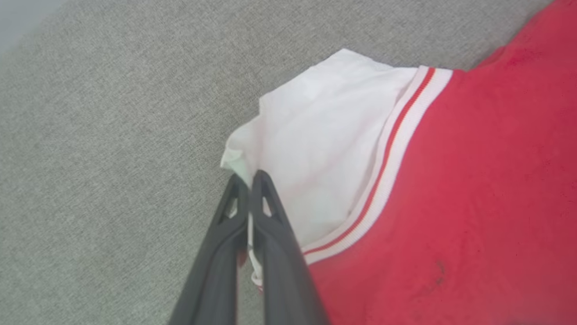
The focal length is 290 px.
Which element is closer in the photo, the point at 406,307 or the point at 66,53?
the point at 406,307

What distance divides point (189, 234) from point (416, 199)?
141 mm

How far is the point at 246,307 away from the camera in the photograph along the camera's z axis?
168 mm

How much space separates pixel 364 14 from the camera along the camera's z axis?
195 mm

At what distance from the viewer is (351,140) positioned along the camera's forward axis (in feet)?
0.58

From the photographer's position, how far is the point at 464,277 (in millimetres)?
176

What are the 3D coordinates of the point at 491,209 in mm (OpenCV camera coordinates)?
(123, 28, 182)

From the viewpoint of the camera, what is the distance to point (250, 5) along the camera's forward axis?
19.6 cm

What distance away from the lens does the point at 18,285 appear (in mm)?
167

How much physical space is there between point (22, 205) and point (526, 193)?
329 mm

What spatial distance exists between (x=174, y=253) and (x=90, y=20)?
0.18 meters

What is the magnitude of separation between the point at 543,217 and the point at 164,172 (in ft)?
0.78

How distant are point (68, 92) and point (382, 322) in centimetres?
25.8

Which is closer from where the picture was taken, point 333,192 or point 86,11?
point 333,192

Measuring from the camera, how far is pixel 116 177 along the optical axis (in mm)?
178

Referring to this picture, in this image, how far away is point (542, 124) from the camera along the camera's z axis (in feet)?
0.62

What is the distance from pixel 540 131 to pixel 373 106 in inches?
4.28

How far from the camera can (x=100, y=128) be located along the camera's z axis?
18.3 cm

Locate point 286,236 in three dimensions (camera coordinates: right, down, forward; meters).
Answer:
(-0.001, 0.019, 0.075)

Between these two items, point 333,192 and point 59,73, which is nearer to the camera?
point 333,192

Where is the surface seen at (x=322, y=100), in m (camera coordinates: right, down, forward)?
(0.021, -0.038, 0.179)
